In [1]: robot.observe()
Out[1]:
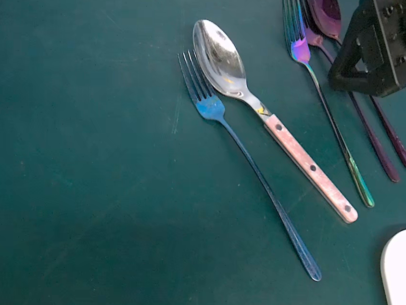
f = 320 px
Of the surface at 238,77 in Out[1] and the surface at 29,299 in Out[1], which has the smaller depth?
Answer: the surface at 29,299 in Out[1]
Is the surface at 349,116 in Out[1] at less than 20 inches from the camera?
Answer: yep
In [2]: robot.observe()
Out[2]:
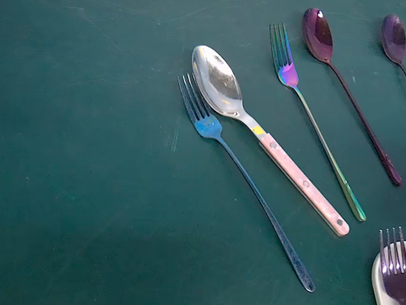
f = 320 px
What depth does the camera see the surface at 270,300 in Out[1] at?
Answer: 9 inches
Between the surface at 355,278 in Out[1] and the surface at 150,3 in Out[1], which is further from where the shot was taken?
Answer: the surface at 150,3 in Out[1]
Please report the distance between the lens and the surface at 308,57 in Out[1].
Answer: 13 inches
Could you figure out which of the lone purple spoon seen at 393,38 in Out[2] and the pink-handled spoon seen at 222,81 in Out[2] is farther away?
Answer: the lone purple spoon
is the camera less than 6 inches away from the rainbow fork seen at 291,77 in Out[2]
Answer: nope
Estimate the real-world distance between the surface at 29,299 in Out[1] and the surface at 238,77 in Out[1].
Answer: 9 inches
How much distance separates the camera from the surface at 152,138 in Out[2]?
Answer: 12 inches
